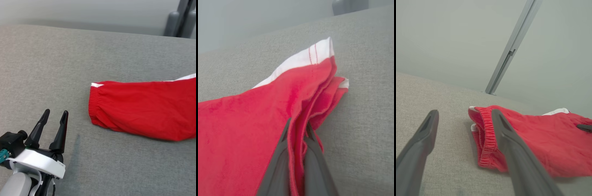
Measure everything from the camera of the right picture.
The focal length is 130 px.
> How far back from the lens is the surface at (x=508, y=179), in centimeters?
20.1
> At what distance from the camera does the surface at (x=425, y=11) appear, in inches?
19.9
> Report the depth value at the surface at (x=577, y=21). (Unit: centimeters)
75.0
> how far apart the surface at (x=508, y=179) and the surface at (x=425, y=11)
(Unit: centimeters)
63.4
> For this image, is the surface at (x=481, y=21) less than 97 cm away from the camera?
Yep.
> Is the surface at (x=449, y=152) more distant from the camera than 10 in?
Nope.
